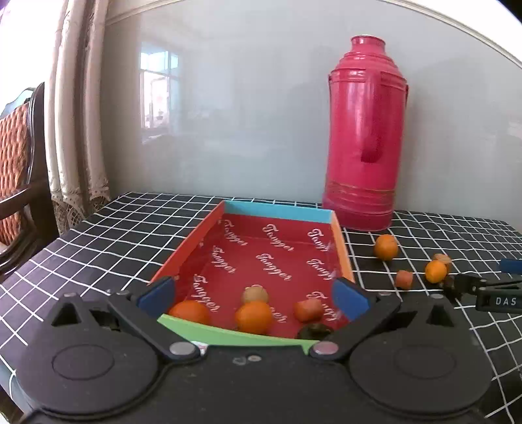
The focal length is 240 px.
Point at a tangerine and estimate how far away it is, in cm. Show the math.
Position in the image: (254, 318)
Endpoints: (235, 314), (273, 319)
Span in pixels = √((273 − 235)² + (319 − 314)²) = 38 px
Physical span ≈ 3.2 cm
Depth = focal length × physical span / span in pixels = 240 × 3.2 / 38 = 20.2 cm
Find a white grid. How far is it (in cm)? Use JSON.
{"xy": [189, 204], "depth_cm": 50.6}
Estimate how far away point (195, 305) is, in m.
0.187
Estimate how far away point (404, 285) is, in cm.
24.8
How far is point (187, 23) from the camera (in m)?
0.435
